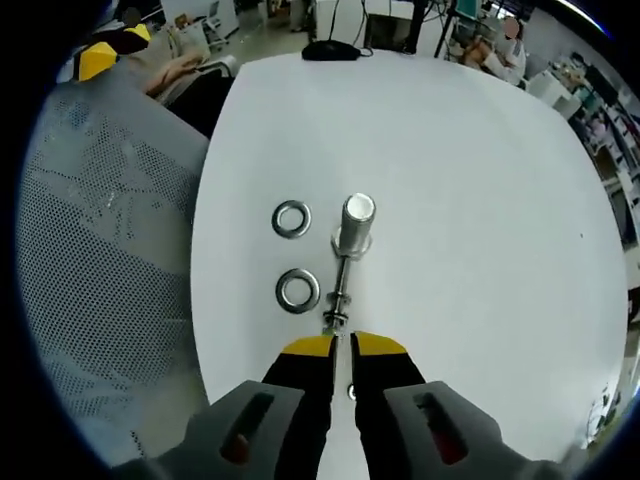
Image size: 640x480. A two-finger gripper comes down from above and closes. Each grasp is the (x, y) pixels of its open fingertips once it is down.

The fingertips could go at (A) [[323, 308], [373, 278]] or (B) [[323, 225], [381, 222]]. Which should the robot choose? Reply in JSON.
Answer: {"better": "B", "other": "slips"}

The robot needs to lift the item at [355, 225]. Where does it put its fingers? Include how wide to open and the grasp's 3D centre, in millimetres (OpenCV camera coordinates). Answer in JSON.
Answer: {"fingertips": [[319, 227], [386, 233]], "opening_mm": 46, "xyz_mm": [12, -7, 146]}

